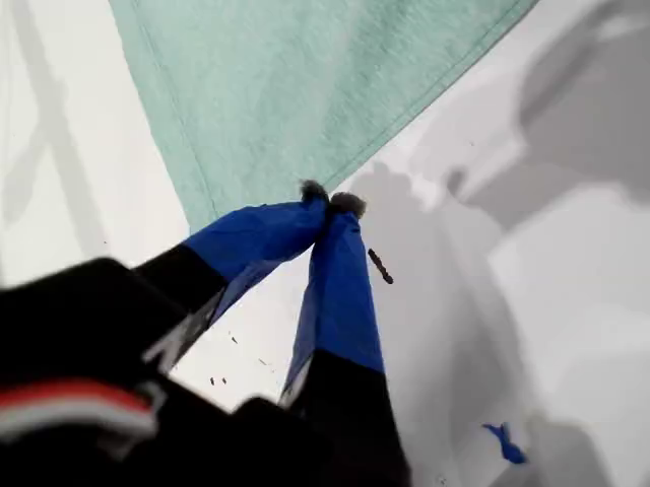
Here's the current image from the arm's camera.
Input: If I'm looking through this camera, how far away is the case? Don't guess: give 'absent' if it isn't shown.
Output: absent
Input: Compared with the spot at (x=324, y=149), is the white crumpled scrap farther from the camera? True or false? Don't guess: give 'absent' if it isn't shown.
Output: absent
